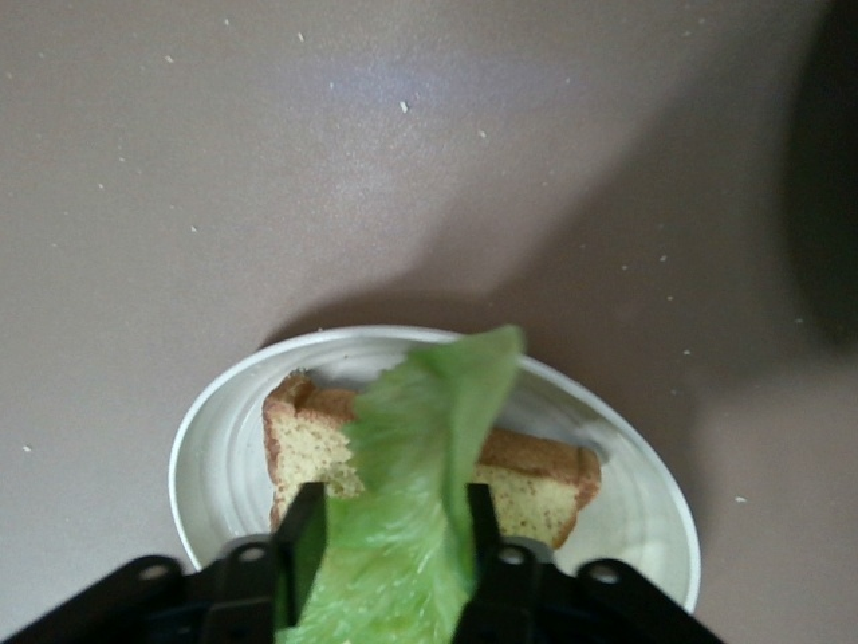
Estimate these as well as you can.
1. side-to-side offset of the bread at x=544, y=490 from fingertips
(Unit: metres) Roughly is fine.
right by 0.05
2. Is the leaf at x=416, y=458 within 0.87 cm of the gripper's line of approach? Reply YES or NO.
NO
